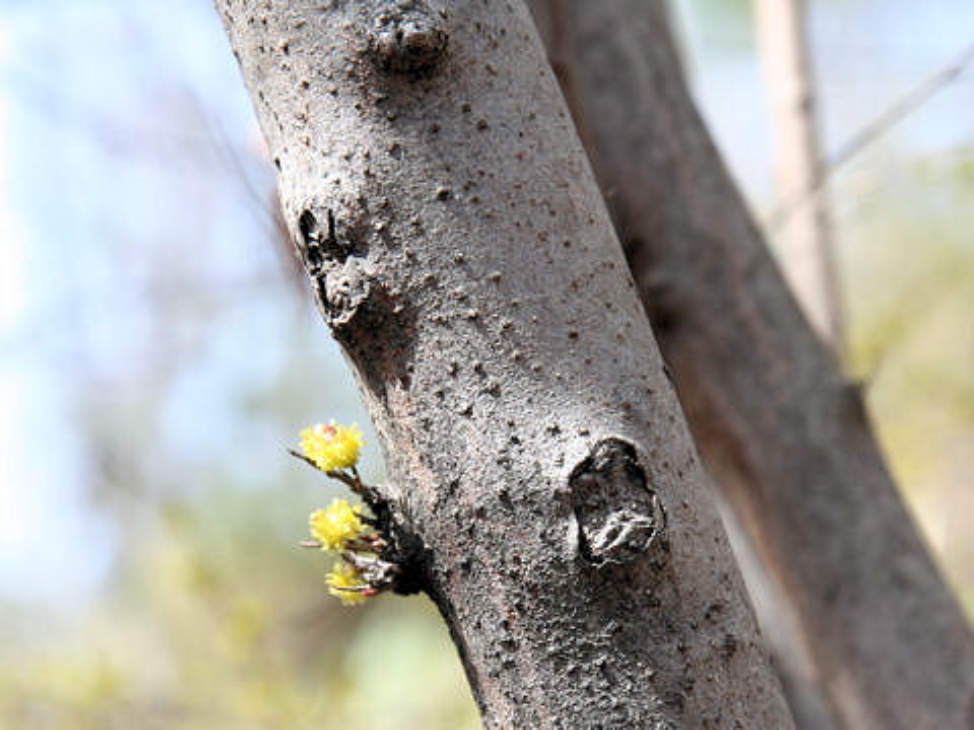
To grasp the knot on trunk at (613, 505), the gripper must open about 16 mm.
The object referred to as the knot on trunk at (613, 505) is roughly 24 mm long.
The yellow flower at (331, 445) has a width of 13 mm.
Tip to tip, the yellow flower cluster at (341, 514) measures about 38 mm.
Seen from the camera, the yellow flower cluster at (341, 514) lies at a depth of 310 mm.
